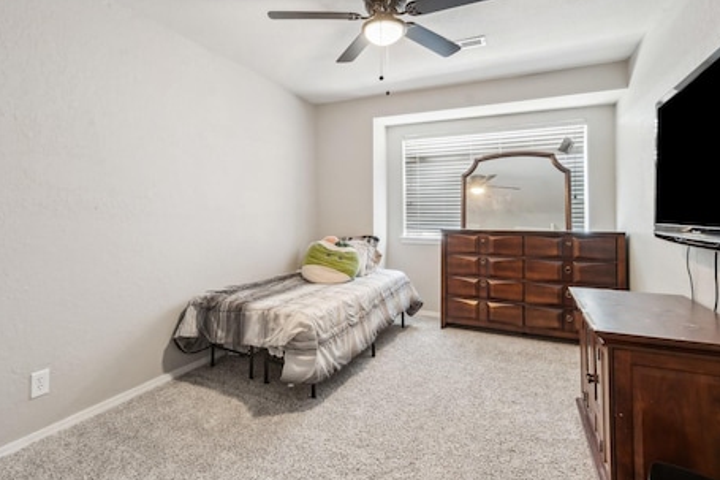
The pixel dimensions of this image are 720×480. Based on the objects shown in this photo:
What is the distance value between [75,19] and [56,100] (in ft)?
1.62

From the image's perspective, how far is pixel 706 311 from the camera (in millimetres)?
1728

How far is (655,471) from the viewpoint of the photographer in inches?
51.9

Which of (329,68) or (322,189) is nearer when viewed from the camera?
(329,68)

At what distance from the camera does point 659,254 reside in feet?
8.19

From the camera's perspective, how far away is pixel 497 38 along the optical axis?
2.91 metres

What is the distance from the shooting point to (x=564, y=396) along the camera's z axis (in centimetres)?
241

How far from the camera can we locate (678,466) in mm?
1322

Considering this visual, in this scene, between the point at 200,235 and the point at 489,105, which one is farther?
the point at 489,105

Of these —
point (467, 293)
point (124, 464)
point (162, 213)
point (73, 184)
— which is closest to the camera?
point (124, 464)

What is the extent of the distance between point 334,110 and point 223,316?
2769 mm

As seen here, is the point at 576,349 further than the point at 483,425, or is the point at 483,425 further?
the point at 576,349

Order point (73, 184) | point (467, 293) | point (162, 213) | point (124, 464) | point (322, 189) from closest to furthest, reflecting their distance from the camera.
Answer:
point (124, 464)
point (73, 184)
point (162, 213)
point (467, 293)
point (322, 189)

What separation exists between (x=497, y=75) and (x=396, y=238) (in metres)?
1.94

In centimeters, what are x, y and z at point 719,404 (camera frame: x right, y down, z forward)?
(114, 53, 130)

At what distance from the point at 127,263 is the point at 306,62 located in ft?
6.97

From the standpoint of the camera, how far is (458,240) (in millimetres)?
3799

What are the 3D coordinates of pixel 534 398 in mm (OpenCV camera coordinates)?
(1048, 968, 2396)

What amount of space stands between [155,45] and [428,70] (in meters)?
2.20

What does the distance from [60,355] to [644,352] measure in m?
2.66

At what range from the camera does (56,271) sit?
1912 mm

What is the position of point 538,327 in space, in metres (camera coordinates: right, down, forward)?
(1.57, 0.78, 3.50)

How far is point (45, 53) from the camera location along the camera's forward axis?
6.14 ft
